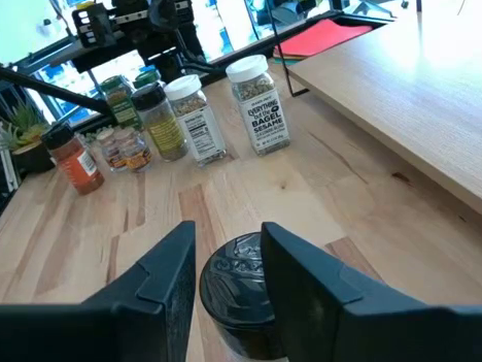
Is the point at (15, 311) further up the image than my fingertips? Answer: no
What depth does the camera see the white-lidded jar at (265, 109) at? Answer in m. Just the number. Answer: 0.372
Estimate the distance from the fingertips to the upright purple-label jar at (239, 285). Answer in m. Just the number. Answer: 0.025
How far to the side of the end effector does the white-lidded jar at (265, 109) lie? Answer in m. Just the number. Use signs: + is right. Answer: 0.063
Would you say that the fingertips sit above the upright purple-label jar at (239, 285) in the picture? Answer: yes
